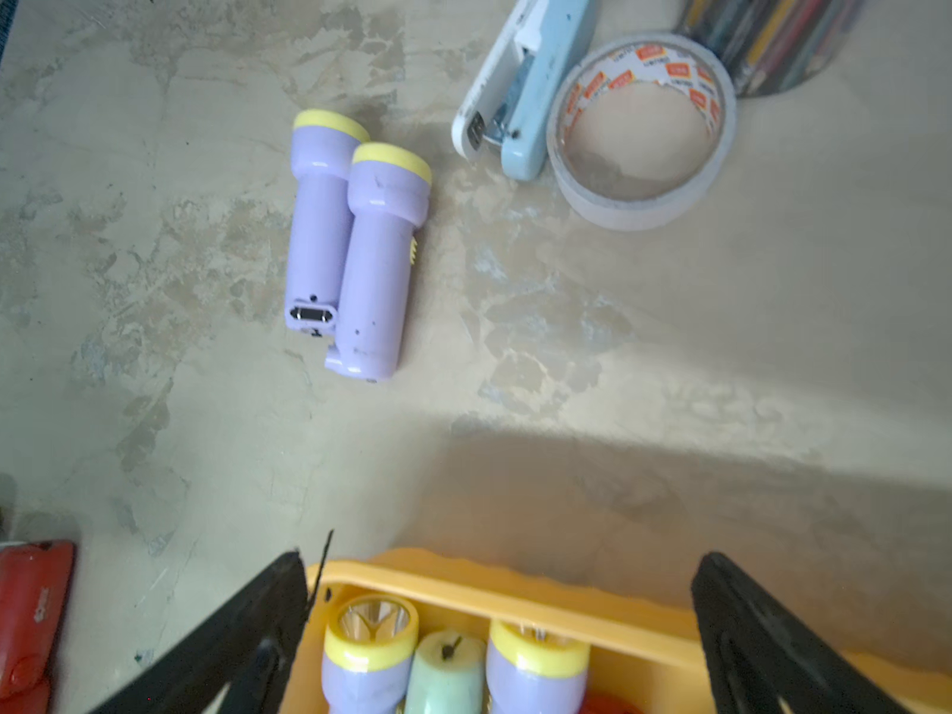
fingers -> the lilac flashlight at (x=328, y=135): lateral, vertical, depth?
About 10.3 cm to the left, 9.0 cm up and 19.6 cm forward.
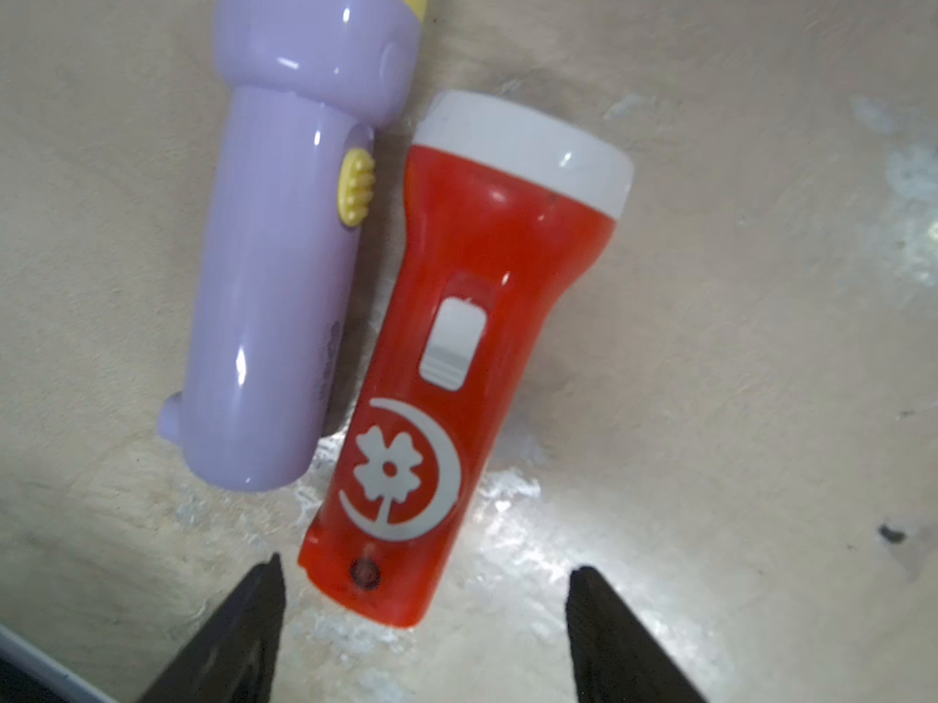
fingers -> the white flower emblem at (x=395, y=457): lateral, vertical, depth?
About 0.8 cm to the left, 1.5 cm up and 2.0 cm forward.
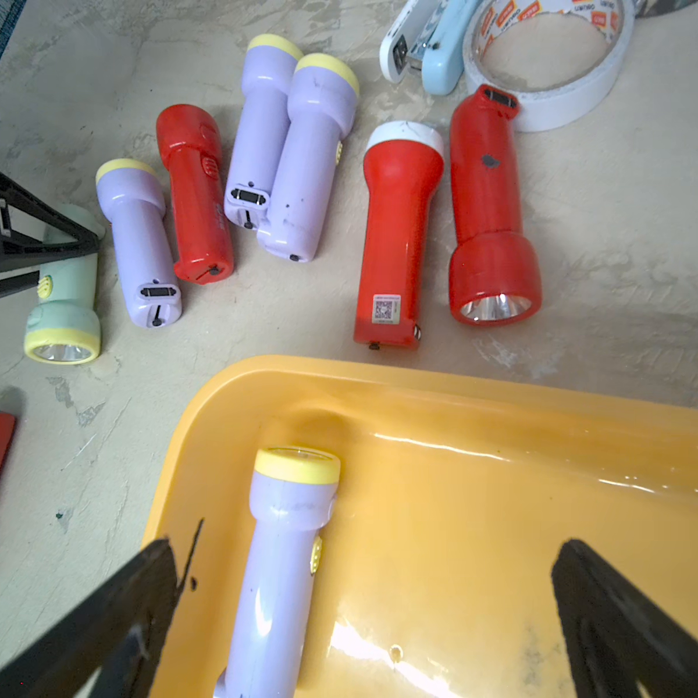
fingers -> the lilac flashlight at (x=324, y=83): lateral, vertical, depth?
About 2.9 cm to the left, 11.6 cm up and 23.1 cm forward.
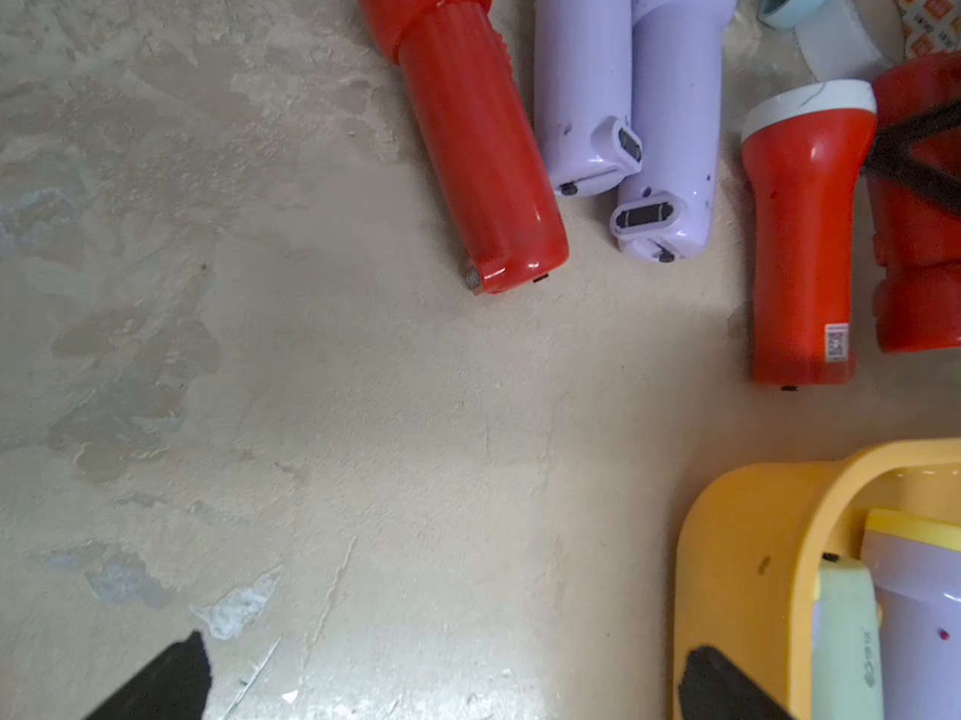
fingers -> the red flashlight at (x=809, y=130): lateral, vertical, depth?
About 15.0 cm to the right, 8.4 cm up and 17.2 cm forward.
